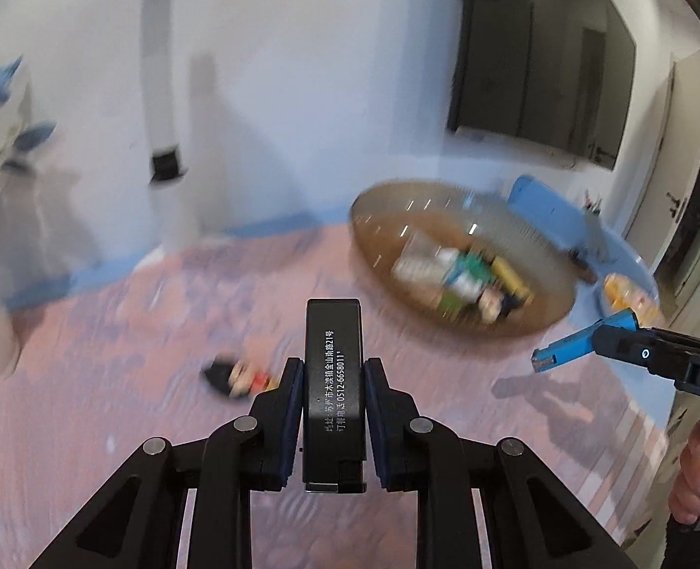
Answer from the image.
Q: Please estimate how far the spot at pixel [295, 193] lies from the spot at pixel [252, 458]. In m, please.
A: 0.408
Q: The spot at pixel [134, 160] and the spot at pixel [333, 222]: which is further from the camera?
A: spot at pixel [333, 222]
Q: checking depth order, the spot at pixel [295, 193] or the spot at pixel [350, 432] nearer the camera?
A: spot at pixel [350, 432]
